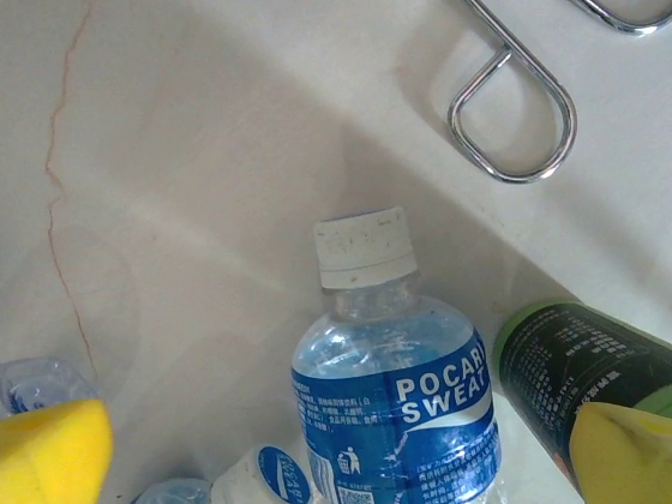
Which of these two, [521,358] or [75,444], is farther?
[521,358]

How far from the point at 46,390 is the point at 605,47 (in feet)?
0.782

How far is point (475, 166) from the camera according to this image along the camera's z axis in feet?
0.579

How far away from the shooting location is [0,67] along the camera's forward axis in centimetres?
17.8

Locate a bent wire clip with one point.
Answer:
[515, 121]

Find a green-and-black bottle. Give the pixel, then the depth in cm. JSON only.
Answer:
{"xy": [573, 354], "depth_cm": 13.8}

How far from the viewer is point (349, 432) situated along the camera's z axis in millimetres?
128

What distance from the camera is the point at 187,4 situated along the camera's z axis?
0.173 meters

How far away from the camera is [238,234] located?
0.183 meters

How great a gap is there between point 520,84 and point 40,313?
0.208 m

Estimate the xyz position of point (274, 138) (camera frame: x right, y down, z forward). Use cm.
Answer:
(-2.3, -4.3, 17.8)

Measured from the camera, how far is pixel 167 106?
17.8 centimetres

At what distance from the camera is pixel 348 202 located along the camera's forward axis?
18.0 cm

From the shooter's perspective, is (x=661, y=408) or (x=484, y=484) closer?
(x=661, y=408)

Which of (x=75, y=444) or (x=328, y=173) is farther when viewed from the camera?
(x=328, y=173)

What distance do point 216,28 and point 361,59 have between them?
55 mm

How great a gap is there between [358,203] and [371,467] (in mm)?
94

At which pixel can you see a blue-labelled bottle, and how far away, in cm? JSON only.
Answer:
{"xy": [399, 421], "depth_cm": 12.6}

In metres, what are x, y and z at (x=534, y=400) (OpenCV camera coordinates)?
(0.061, 0.046, 0.144)

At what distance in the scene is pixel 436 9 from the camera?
0.170 metres
